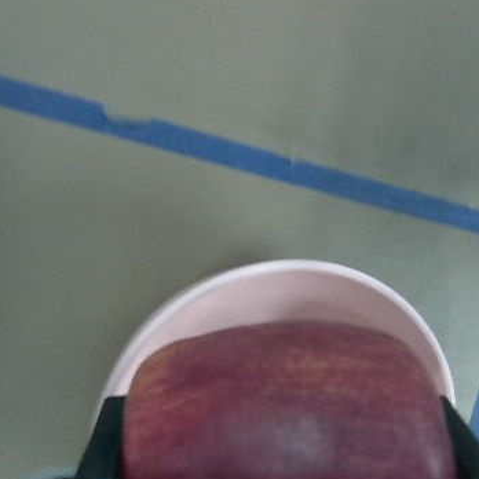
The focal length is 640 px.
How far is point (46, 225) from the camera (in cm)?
22.2
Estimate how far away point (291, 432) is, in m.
0.117
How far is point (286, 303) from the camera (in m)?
0.225
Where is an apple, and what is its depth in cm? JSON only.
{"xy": [289, 472], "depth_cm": 11.4}
